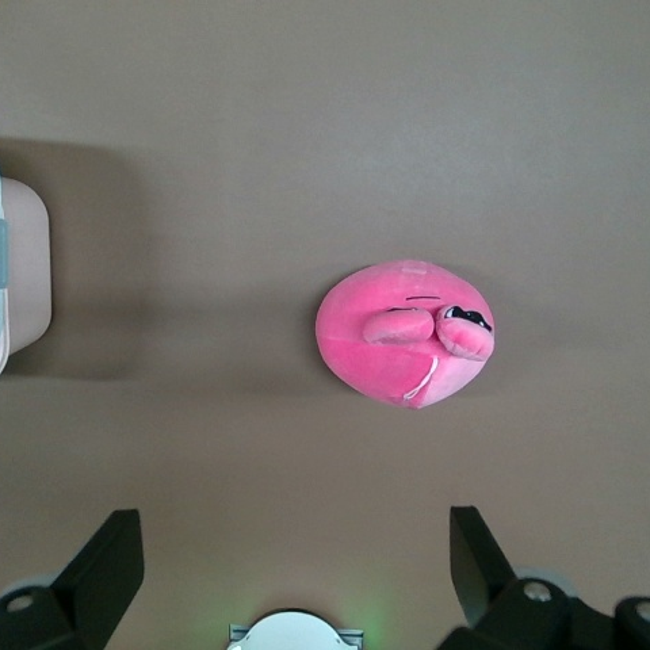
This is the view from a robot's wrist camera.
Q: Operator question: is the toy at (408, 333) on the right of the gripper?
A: yes
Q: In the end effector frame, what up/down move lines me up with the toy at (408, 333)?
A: 2.1 cm up
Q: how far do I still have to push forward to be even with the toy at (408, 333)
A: approximately 28.4 cm
